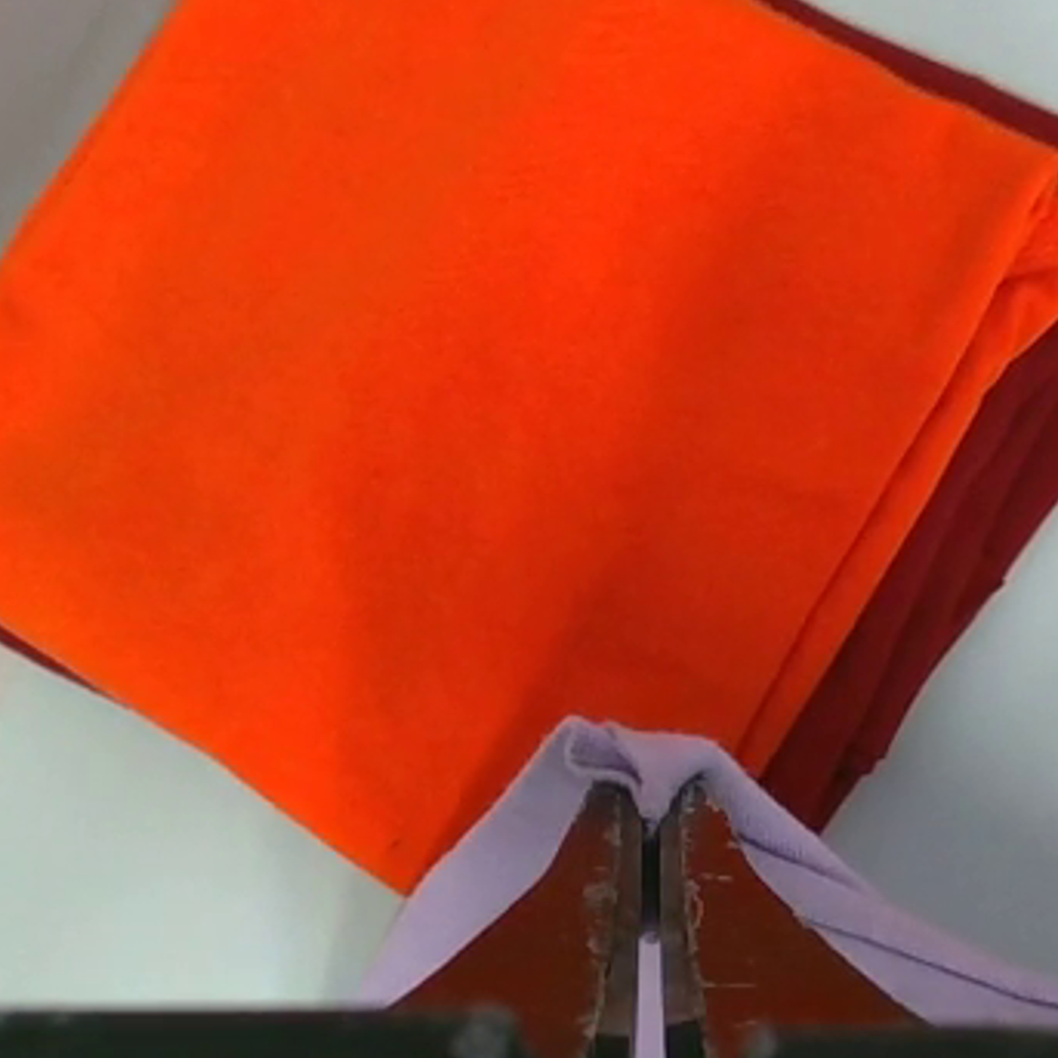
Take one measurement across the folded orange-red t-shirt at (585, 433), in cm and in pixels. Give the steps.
Real size ≈ 20.4 cm
Opposite edges: (106, 108), (852, 614)
Size in the image = sqrt((852 - 106)^2 + (614 - 108)^2) = 901 px
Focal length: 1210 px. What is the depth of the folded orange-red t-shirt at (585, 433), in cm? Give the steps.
Distance = focal length * real size / size in the image = 1210 * 20.4 / 901 = 27.4 cm
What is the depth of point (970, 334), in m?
0.248
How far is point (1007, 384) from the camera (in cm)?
26.0
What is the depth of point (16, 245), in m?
0.277
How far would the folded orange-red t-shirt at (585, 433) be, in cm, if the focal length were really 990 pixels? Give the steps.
Distance = focal length * real size / size in the image = 990 * 20.4 / 901 = 22.4 cm
